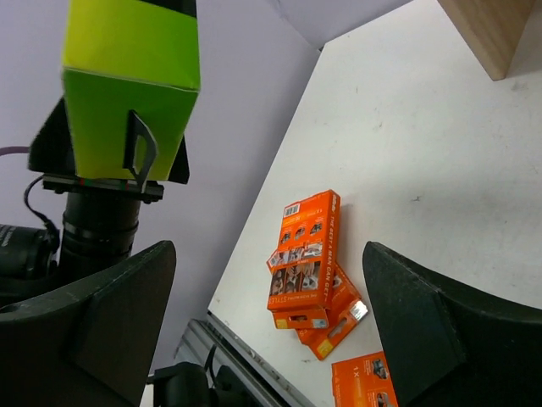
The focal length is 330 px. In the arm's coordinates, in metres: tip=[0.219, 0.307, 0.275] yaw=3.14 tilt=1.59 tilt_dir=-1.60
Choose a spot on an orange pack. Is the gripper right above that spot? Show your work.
Orange pack: pixel (303, 270)
Spot straight below the gripper: (515, 363)
Offset right in the picture ≈ -0.179 m
Offset up in the picture ≈ 0.150 m
Picture right, in the arm's axes = (cos(yaw), sin(yaw)) = (cos(3.14), sin(3.14)) = (-1.000, 0.002)
Picture up, in the arm's axes = (-sin(yaw), cos(yaw)) = (-0.002, -1.000)
Move = offset right · picture right + offset up · picture up = -0.179 · (-1.000, 0.002) + 0.150 · (-0.002, -1.000) = (0.179, -0.150) m
Target = tip + move = (0.219, 0.307) + (0.179, -0.150) = (0.398, 0.157) m
Length of the move = √(0.179² + (-0.150)²) = 0.234 m
Lined up (within 0.02 m)? 0.234 ≥ 0.02, so no
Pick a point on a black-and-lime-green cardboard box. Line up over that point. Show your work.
Black-and-lime-green cardboard box: pixel (130, 58)
Spot straight below the gripper: (515, 363)
Offset right in the picture ≈ 0.010 m, ignoring height (the point only appears left of the landing spot because of the viewpoint)
Offset up in the picture ≈ 0.055 m
Picture right, in the arm's axes = (cos(yaw), sin(yaw)) = (cos(3.14), sin(3.14)) = (-1.000, 0.002)
Picture up, in the arm's axes = (-sin(yaw), cos(yaw)) = (-0.002, -1.000)
Move = offset right · picture right + offset up · picture up = 0.010 · (-1.000, 0.002) + 0.055 · (-0.002, -1.000) = (-0.010, -0.055) m
Target = tip + move = (0.219, 0.307) + (-0.010, -0.055) = (0.209, 0.252) m
Length of the move = √((-0.010)² + (-0.055)²) = 0.056 m
Already lined up (within 0.02 m)? 0.056 ≥ 0.02, so no
